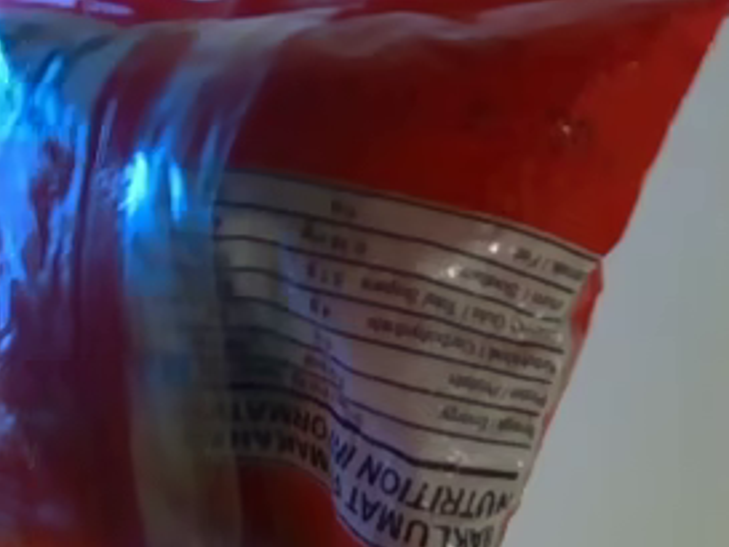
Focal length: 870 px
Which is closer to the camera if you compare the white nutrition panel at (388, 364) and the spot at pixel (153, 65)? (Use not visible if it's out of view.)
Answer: The white nutrition panel at (388, 364).
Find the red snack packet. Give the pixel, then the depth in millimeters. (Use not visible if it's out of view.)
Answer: (297, 377), 82 millimetres
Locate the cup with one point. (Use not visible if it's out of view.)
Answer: not visible
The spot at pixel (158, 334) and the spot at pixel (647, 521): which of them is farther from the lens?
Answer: The spot at pixel (647, 521).
